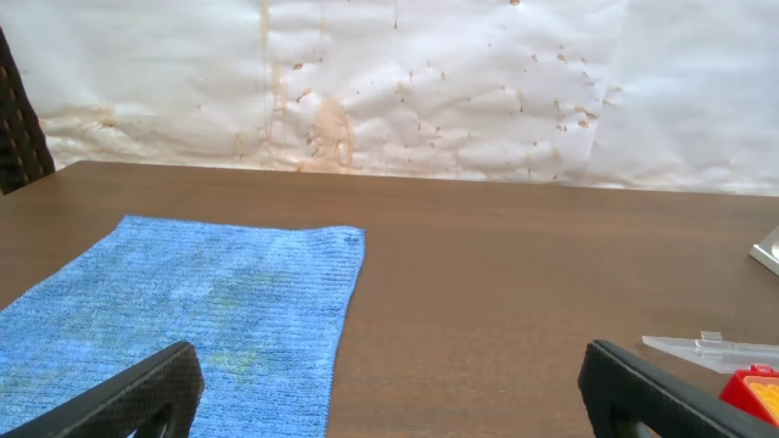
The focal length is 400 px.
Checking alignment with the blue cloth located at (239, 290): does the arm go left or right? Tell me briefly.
Left!
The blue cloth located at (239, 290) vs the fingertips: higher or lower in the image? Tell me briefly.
The blue cloth located at (239, 290) is higher in the image.
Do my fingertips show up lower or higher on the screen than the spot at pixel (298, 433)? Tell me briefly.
The fingertips are higher in the image.
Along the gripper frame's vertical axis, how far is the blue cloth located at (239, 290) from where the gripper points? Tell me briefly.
Move the gripper 14.9 cm down.
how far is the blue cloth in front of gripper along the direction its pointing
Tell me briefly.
22.1 cm in the pointing direction.
